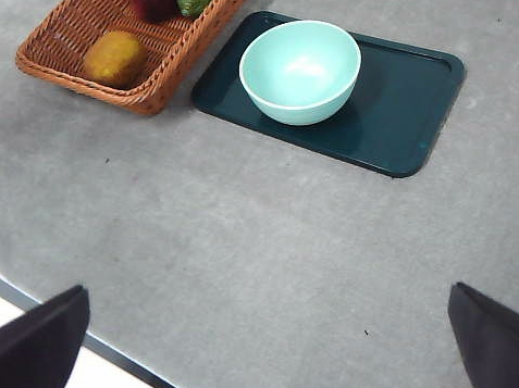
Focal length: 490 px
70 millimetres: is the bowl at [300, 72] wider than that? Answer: yes
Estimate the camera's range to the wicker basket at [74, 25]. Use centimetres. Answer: 59.6 centimetres
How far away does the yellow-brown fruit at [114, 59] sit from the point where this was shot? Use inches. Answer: 21.4 inches
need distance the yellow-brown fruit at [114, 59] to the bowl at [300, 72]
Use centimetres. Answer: 20.6 centimetres
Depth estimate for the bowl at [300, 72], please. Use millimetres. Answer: 532 millimetres
